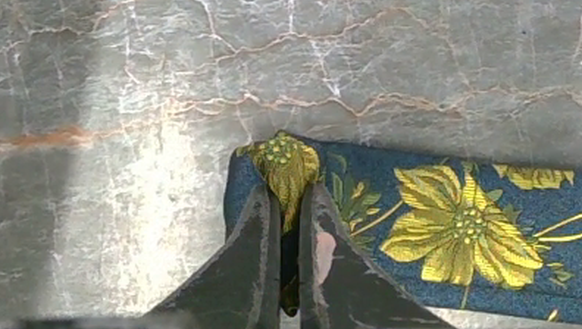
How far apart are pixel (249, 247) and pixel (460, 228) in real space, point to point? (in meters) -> approximately 0.092 m
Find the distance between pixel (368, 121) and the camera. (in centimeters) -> approximately 18.8 cm
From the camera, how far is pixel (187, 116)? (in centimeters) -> approximately 18.8 cm
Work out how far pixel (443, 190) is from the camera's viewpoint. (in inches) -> approximately 7.1 in
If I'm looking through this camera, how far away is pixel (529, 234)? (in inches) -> approximately 7.0 in
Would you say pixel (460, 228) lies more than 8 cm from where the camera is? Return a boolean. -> true
